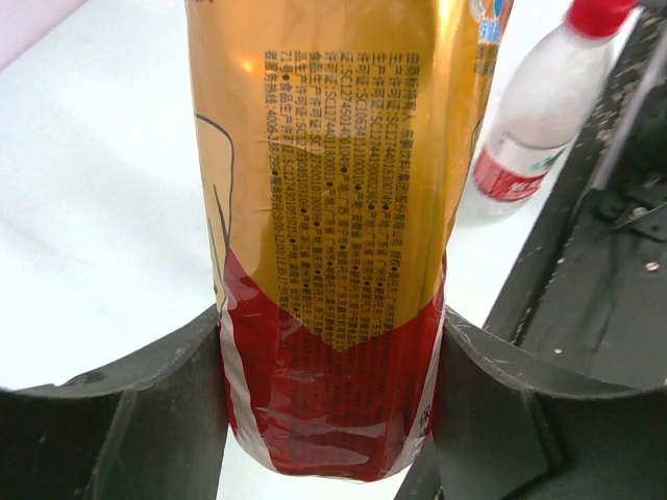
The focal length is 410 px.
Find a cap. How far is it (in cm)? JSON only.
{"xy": [594, 18], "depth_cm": 23.7}
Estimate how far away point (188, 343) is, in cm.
9.7
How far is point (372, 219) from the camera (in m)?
0.082
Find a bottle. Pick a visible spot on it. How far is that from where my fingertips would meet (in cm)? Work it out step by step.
Where the fingertips would meet: at (332, 301), depth ~ 14.9 cm
Bottle: at (557, 83), depth ~ 27.5 cm
Ahead = object depth - fingertip depth = 27.5 - 14.9 = 12.6 cm
Right of the fingertips ~ 15.2 cm
Down from the fingertips ~ -13.3 cm
Distance = sqrt(ahead**2 + right**2 + down**2) = sqrt(12.6**2 + 15.2**2 + (-13.3)**2) = 23.8 cm
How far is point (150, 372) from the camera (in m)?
0.080
